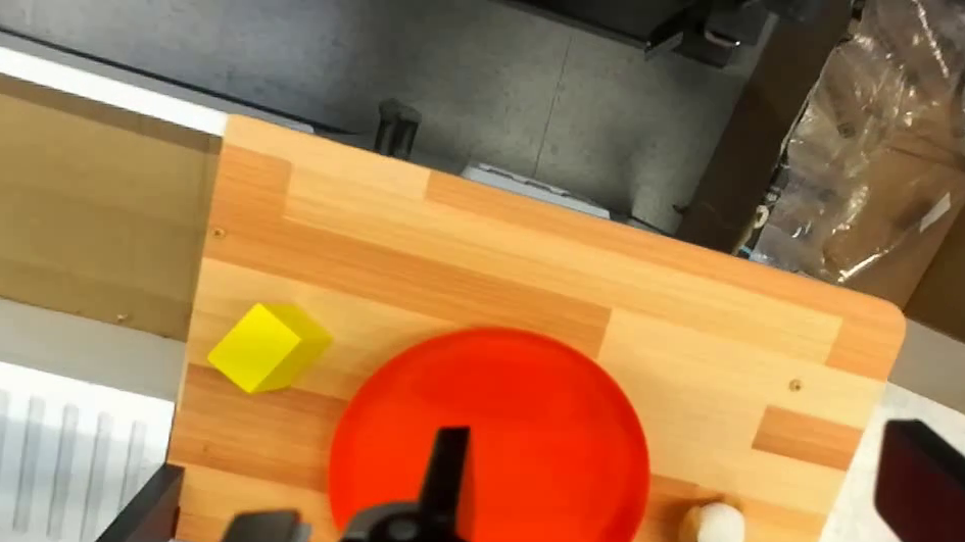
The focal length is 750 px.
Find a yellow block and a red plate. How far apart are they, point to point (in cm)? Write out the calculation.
Yellow block: at (273, 345), depth ≈ 37.7 cm
Red plate: at (499, 381), depth ≈ 43.4 cm
Offset across the image ≈ 11.2 cm
Depth offset = 43.4 - 37.7 = 5.7 cm
Total distance = √(offset across the image² + depth offset²) = √(11.2² + 5.7²) = 12.6 cm
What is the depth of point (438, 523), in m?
0.118
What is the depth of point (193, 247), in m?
0.485
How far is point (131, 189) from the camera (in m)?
0.470
